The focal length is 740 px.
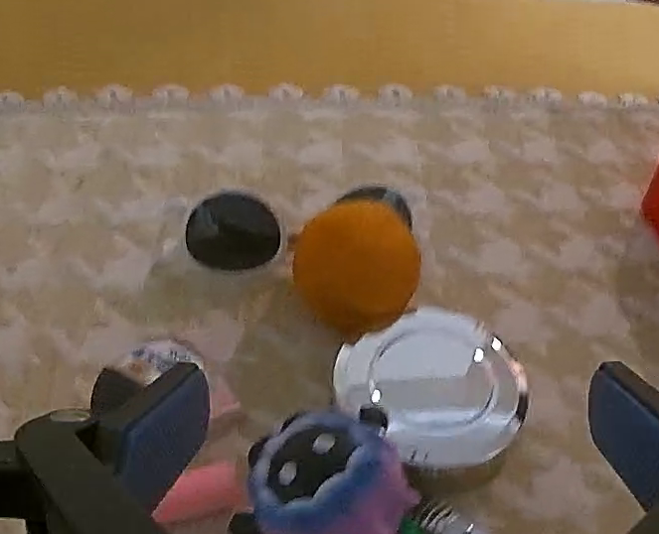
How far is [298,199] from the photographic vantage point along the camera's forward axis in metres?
0.380

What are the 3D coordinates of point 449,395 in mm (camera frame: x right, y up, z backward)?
(44, -48, -273)

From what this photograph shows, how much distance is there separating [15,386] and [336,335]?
0.452 feet

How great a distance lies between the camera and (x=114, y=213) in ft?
1.179

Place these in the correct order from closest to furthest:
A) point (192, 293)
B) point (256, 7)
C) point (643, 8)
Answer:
1. point (192, 293)
2. point (256, 7)
3. point (643, 8)

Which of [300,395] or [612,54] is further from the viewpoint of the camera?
[612,54]

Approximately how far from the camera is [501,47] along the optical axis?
0.519 meters

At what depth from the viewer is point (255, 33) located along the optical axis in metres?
0.497

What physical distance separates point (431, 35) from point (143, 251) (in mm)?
288

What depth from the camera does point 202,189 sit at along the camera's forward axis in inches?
14.89

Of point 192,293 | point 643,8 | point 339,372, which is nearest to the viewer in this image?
point 339,372

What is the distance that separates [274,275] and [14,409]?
0.434ft

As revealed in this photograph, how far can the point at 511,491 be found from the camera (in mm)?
272

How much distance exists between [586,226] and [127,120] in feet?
0.869

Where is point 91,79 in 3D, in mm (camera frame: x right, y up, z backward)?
(-150, 114, -440)

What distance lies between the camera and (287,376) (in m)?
0.304

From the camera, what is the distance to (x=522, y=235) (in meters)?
0.376

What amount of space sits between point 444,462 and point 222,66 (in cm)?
30.7

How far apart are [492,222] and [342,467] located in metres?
0.198

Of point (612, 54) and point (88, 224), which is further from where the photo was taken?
point (612, 54)

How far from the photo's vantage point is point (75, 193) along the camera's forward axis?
36.7 cm

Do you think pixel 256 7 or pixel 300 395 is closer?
pixel 300 395

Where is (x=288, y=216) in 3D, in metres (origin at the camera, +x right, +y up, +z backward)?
(-0.020, 0.025, -0.370)
